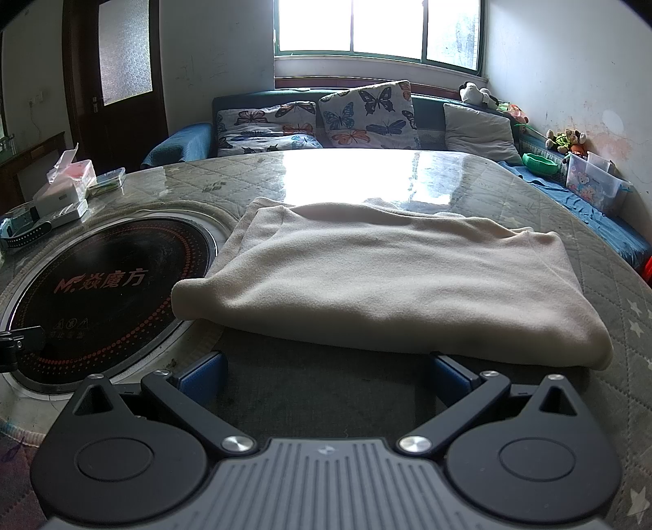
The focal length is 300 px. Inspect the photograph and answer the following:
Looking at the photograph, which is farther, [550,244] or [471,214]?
[471,214]

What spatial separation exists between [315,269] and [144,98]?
2.408m

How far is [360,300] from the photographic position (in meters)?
0.157

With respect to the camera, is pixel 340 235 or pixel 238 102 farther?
pixel 238 102

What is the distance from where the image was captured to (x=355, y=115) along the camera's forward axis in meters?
1.657

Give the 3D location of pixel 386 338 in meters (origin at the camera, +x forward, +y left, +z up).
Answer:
(0.150, -0.031, -0.028)

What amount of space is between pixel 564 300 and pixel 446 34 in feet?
10.693

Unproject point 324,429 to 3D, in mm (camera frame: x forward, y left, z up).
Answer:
(130, 0, -68)

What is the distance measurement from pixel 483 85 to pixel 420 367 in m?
3.335

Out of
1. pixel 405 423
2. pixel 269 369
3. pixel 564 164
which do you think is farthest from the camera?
pixel 564 164

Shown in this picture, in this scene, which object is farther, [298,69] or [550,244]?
[298,69]

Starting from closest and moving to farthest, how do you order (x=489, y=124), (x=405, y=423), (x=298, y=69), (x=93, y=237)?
(x=405, y=423) < (x=93, y=237) < (x=489, y=124) < (x=298, y=69)

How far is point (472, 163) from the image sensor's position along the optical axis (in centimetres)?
48.4

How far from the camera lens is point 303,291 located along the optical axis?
163 mm

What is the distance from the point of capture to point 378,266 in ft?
0.636

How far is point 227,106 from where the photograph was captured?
5.305ft

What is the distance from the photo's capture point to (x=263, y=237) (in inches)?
8.68

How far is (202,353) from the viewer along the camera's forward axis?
0.162 metres

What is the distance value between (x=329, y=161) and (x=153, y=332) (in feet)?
1.192

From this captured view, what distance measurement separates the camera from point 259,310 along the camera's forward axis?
15.5 cm

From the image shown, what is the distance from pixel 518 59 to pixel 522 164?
1187mm

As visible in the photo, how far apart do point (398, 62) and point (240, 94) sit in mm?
1500

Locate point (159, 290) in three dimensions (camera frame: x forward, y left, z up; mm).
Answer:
(211, 128, -5)
